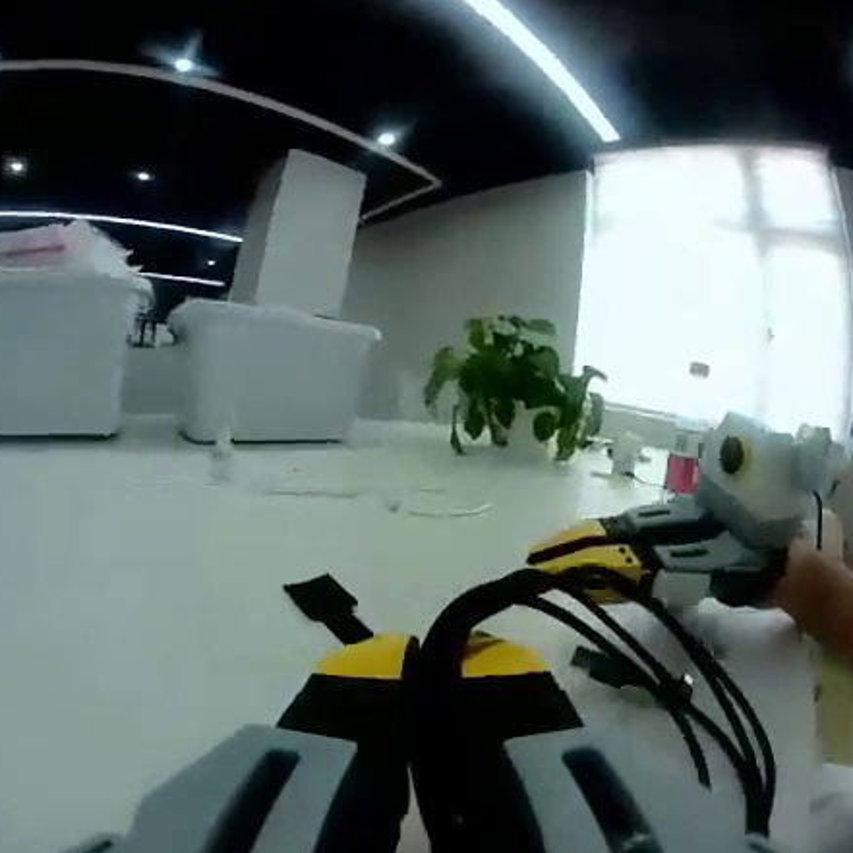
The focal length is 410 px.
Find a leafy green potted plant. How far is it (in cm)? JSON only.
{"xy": [513, 380], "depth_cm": 83.0}
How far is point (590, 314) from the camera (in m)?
2.372
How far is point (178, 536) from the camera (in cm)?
28.4
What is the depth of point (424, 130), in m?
2.449
